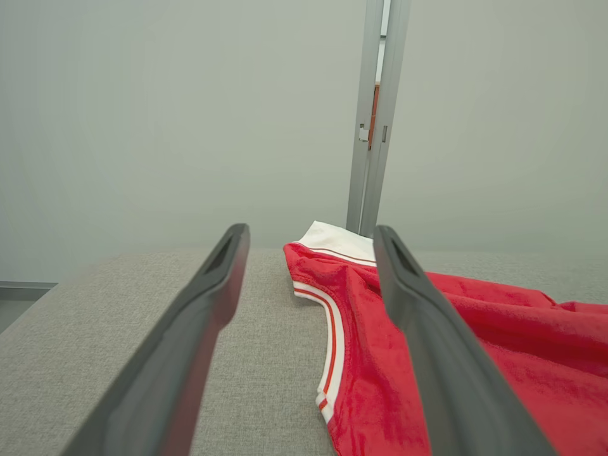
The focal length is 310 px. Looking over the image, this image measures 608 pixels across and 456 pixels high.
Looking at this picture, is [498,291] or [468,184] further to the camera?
[468,184]

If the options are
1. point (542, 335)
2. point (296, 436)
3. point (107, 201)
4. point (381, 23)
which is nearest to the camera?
point (296, 436)

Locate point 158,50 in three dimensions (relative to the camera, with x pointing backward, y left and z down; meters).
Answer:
(-0.586, 0.287, -0.351)

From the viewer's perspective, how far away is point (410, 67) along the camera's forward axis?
602mm

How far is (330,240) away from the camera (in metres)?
0.384

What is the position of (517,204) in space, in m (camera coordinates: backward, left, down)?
(-0.734, -0.513, -0.058)

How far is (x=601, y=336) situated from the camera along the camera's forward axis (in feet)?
0.769

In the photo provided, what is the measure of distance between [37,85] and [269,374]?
2.500 ft

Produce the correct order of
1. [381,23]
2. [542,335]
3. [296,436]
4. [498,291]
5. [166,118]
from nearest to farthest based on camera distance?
[296,436]
[542,335]
[498,291]
[381,23]
[166,118]

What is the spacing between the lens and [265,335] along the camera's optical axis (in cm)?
29.5

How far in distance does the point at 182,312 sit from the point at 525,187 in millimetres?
854

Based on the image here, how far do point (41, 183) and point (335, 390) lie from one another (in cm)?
82.6

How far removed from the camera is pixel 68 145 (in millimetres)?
665

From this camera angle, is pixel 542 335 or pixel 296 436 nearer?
pixel 296 436

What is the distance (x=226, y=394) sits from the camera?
0.797ft

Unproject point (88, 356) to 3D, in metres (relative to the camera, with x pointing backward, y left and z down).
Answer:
(-0.275, 0.194, 0.116)

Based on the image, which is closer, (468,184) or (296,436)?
(296,436)

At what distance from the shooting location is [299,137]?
2.176ft

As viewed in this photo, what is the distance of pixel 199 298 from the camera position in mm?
74

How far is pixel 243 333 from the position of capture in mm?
297

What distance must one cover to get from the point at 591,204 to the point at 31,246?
4.647 ft

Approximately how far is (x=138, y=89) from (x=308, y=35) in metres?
0.364

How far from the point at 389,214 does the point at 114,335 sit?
0.610 meters
